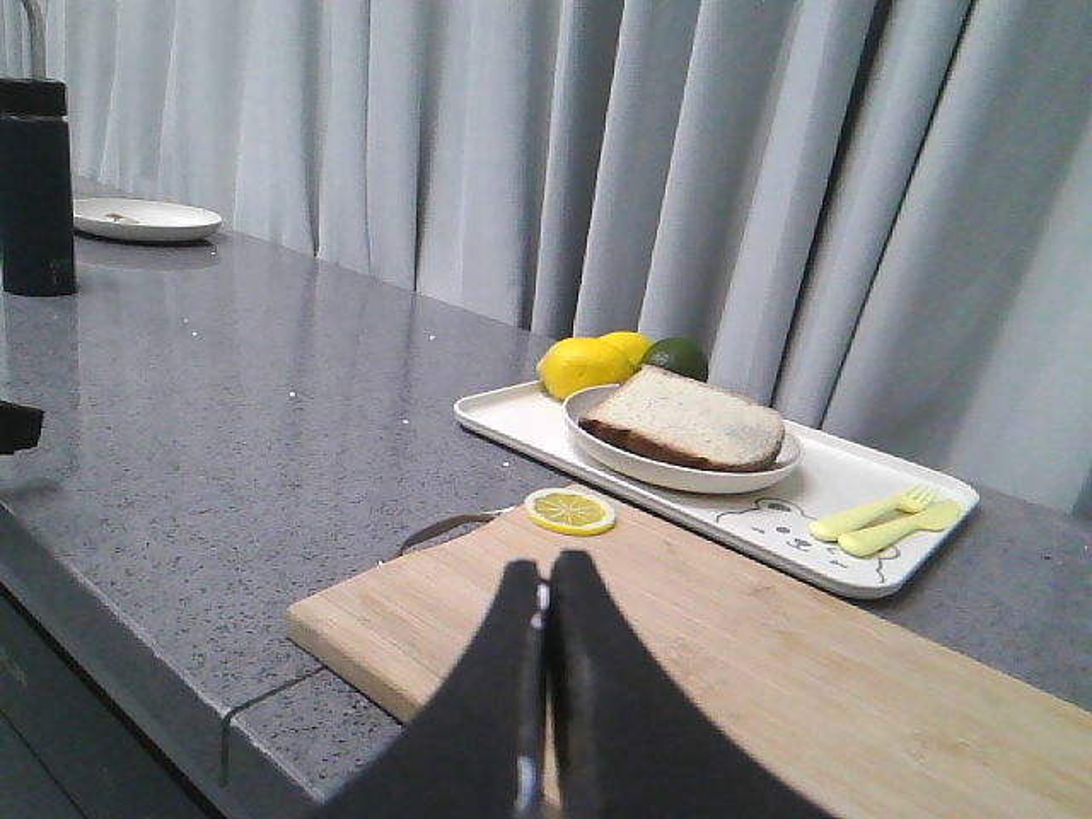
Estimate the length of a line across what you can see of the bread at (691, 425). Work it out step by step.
Real size ≈ 13.5 cm
Edges: (608, 398), (777, 453)
Size in pixels = sqrt((777 - 608)^2 + (453 - 398)^2) = 178 px
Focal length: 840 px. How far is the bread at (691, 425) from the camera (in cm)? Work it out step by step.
Distance = focal length * real size / size in pixels = 840 * 13.5 / 178 = 63.7 cm
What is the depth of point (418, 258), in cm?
118.8
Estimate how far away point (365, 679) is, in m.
0.371
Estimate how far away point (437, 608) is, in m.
0.415
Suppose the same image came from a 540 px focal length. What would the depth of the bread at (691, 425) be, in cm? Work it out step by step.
Distance = focal length * real size / size in pixels = 540 * 13.5 / 178 = 41.0 cm
